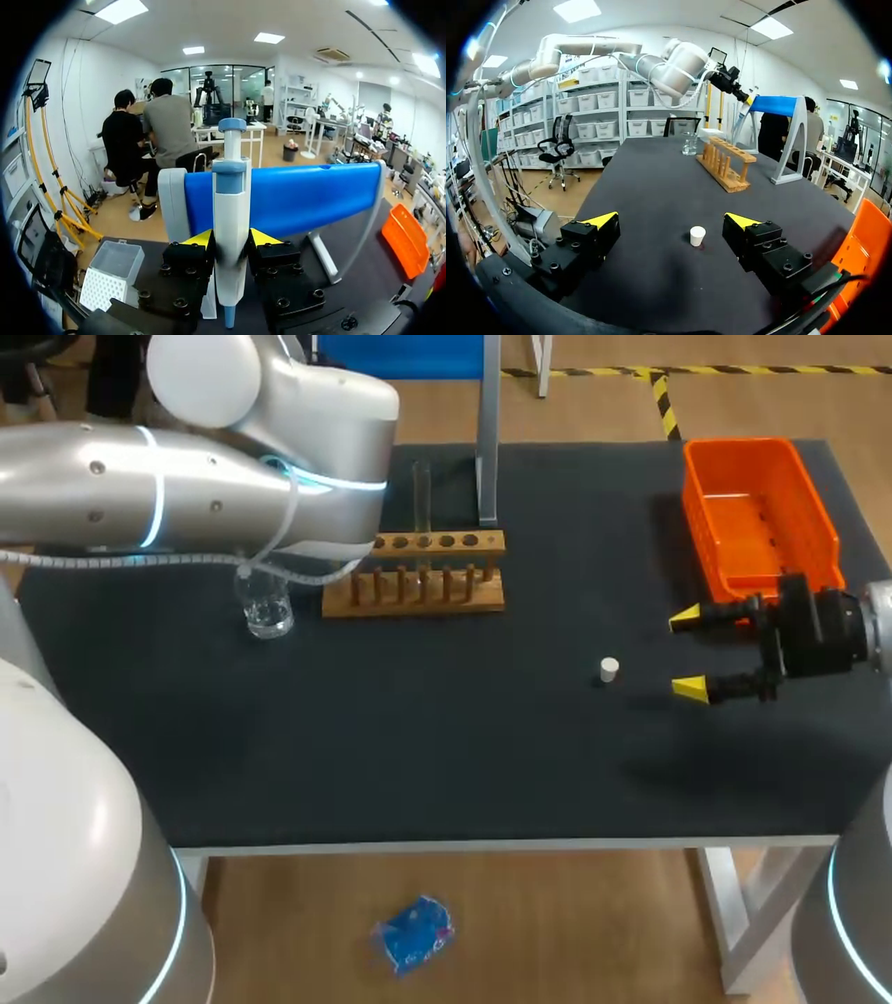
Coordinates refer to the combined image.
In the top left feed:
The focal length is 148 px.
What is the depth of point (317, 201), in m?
0.129
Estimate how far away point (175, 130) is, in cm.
101.5
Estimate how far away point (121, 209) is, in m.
1.437
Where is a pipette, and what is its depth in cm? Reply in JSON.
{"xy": [230, 230], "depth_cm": 9.1}
